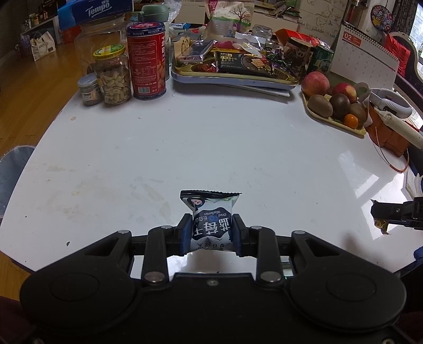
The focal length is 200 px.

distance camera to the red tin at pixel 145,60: 313 mm
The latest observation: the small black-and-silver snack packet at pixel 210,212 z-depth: 148 mm
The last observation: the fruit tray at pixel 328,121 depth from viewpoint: 399 mm
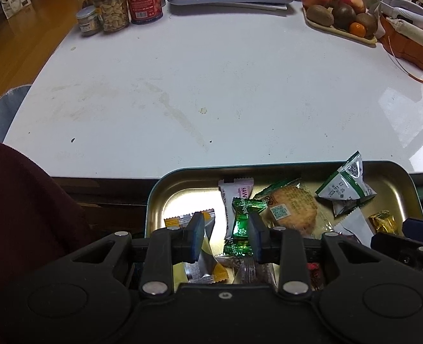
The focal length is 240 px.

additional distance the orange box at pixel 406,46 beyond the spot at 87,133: 66 mm
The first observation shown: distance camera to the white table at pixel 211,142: 325 mm
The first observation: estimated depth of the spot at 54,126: 319 mm
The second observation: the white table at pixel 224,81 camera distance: 343 mm
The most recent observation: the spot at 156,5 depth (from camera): 412 mm
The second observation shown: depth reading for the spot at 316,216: 240 mm
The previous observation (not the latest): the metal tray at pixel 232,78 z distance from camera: 386 mm
